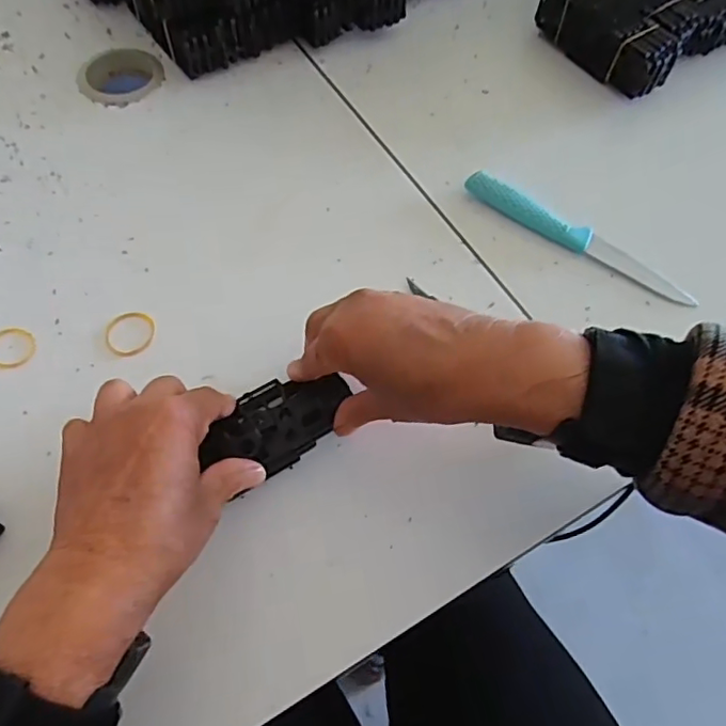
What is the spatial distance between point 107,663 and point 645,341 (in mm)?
253

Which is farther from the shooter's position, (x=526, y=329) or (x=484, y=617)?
(x=484, y=617)

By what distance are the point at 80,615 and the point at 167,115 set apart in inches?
16.20

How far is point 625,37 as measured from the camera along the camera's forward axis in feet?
1.700

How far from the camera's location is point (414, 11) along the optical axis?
59.2cm

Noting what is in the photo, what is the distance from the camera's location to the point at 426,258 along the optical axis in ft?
1.472

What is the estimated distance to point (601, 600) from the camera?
1.146 m

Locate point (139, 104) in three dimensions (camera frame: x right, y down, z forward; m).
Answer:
(-0.186, -0.216, 0.518)

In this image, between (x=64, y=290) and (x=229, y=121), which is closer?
(x=64, y=290)

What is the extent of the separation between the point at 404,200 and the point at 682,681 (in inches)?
39.32

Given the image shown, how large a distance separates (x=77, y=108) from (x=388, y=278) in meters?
0.306

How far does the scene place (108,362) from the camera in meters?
0.399

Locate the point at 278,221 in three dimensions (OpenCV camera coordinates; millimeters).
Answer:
(-63, -105, 460)

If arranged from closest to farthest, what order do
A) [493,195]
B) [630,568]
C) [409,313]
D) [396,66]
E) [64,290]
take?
[409,313] → [64,290] → [493,195] → [396,66] → [630,568]

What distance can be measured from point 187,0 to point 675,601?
1.109m

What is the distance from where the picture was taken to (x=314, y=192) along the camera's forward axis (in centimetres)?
47.6

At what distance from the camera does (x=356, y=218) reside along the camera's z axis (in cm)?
46.7

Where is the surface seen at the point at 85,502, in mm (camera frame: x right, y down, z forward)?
(-117, 59, 262)

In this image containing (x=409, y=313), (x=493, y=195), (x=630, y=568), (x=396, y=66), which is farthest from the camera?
(x=630, y=568)

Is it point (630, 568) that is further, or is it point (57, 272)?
point (630, 568)

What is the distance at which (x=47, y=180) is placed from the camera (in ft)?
1.553

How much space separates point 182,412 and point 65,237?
24.0cm

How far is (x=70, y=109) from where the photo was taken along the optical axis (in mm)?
513
